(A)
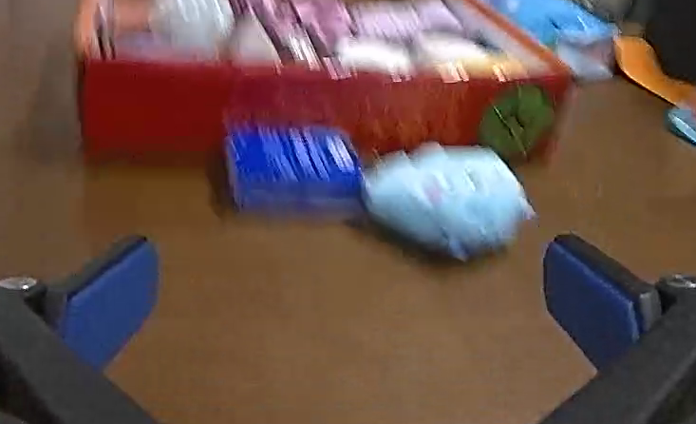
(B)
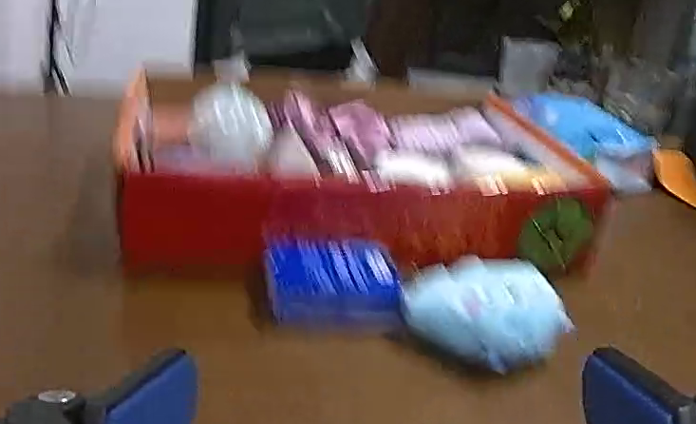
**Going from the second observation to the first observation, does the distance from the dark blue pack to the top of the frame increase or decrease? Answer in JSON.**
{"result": "decrease"}

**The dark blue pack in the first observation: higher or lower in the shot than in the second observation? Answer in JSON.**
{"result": "higher"}

